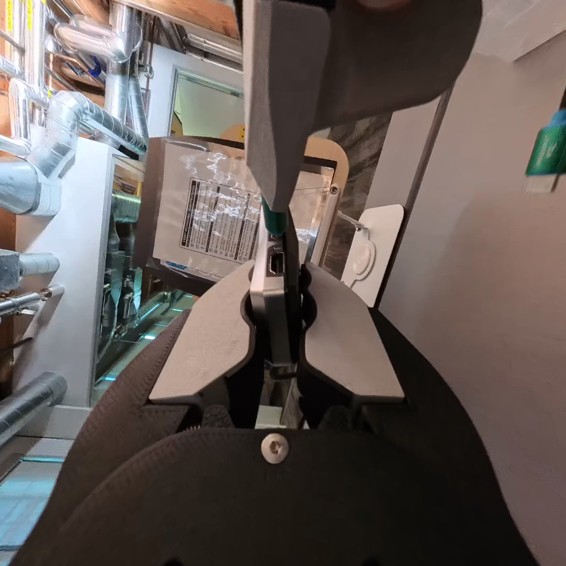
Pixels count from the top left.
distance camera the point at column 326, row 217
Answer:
38 cm.
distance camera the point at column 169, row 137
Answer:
42 cm.
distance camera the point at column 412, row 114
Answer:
45 cm.
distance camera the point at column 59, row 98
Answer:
199 cm.
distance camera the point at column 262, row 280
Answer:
9 cm.
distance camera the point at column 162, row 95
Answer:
332 cm.
